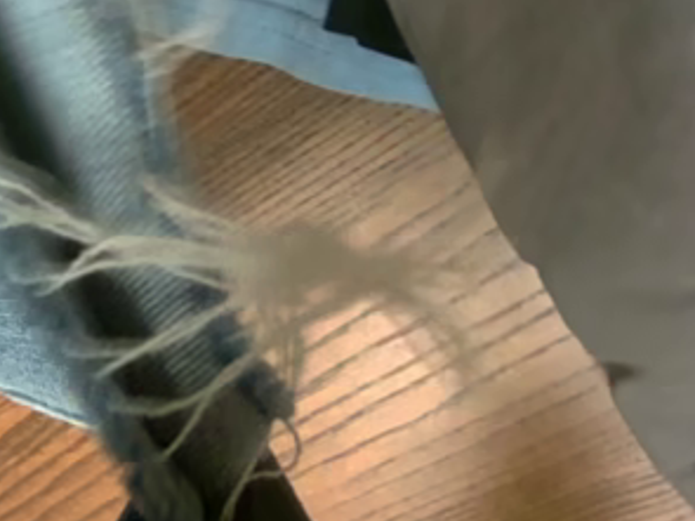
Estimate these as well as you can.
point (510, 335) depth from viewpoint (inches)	9.5
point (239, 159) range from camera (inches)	8.4
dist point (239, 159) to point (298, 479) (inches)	4.8
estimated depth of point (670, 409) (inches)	9.0
